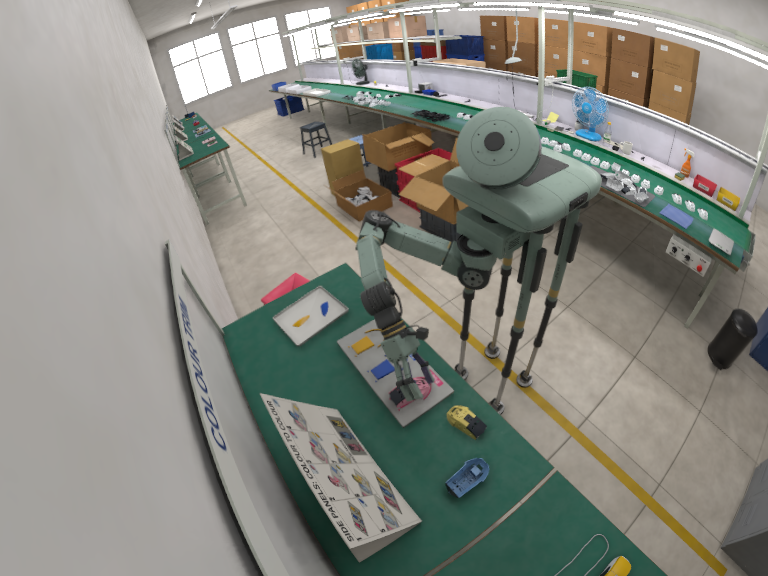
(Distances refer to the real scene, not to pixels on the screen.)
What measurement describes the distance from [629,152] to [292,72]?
922.6 cm

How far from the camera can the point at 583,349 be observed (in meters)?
1.897

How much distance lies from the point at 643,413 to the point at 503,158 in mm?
1725

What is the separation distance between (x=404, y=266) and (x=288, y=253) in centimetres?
108.6

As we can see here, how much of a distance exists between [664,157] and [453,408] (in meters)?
2.748

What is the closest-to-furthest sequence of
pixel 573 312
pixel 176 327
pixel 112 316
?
pixel 112 316 → pixel 176 327 → pixel 573 312

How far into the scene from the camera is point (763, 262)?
6.791 ft

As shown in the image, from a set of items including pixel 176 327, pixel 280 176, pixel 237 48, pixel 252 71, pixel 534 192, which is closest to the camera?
pixel 176 327

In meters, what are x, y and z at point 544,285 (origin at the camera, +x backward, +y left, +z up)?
(-2.337, -1.175, 0.018)

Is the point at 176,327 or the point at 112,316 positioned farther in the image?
the point at 176,327

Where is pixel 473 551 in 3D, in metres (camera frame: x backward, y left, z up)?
(-0.650, -0.218, -0.643)

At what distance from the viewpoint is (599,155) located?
2.229 metres

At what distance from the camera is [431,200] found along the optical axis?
250.2 centimetres

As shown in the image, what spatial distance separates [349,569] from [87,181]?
40.54 inches

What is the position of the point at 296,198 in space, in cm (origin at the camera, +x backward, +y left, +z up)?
(-380.7, 101.2, 103.5)

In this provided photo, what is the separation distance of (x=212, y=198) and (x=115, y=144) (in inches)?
156.34

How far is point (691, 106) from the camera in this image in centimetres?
283.0

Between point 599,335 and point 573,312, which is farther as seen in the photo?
point 573,312

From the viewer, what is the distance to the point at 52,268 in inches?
10.43

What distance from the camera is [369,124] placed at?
5.607 metres

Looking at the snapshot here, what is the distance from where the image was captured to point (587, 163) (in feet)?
6.983

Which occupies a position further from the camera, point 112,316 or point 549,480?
point 549,480

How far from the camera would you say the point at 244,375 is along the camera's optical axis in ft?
3.707
